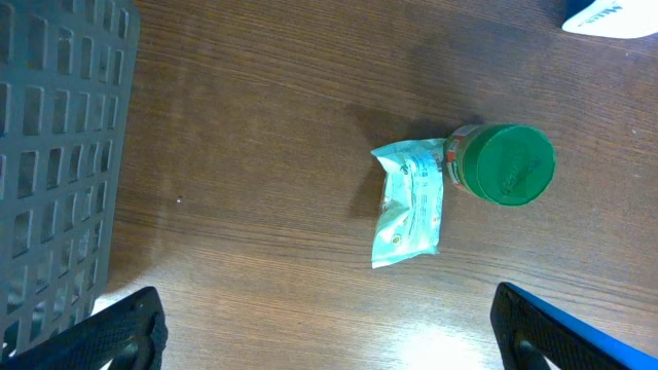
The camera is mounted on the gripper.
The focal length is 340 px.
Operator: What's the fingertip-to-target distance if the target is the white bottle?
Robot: 36.9 centimetres.
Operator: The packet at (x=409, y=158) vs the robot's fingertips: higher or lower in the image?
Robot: Higher.
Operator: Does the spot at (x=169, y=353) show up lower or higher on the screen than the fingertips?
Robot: Lower.
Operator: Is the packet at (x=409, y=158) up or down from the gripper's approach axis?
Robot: Down.
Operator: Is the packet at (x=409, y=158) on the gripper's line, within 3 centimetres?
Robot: No.
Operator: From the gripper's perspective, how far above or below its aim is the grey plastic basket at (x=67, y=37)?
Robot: Up by 6.4 centimetres.
